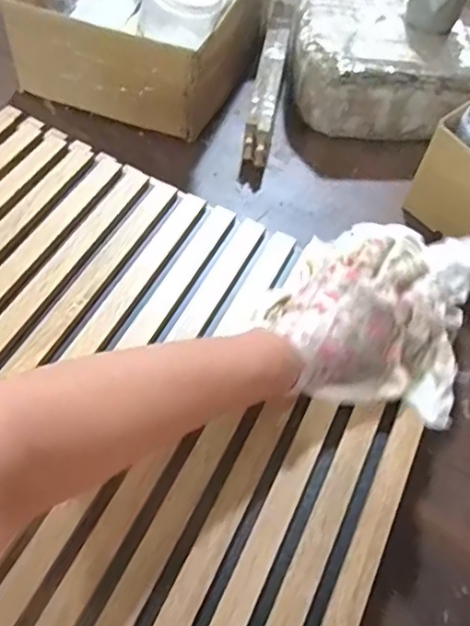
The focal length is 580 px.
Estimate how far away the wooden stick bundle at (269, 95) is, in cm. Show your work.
Endpoints: (284, 2), (248, 186)
Physical span ≈ 25.0 cm
Span in the image = √((284 - 248)² + (186 - 2)²) = 187 px
Distance from the camera = focal length × physical span / span in the image = 580 × 25.0 / 187 = 77.5 cm
